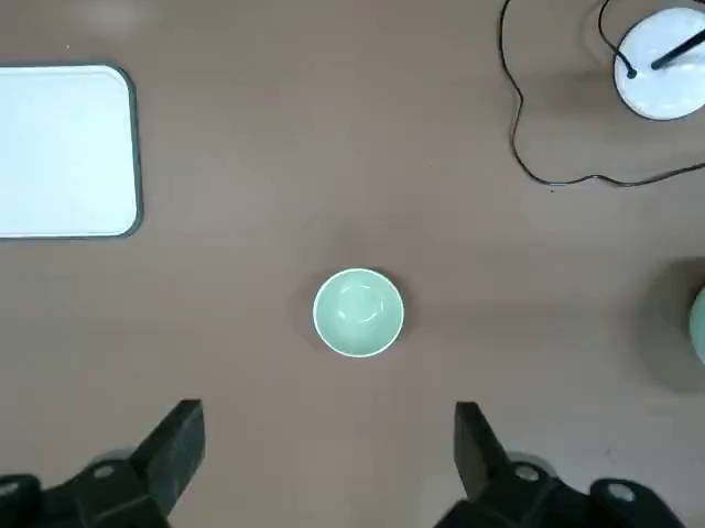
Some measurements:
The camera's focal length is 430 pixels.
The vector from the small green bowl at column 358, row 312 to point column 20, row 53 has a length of 60.8 centimetres.
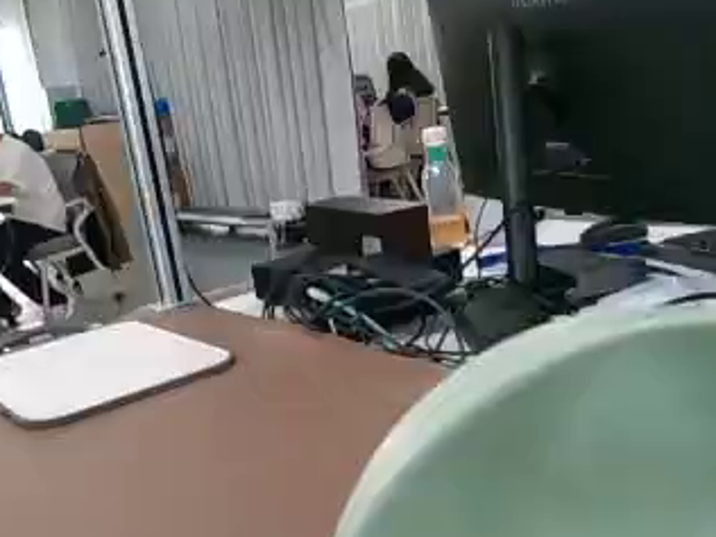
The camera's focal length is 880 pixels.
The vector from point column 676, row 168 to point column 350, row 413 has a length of 48.3 centimetres.
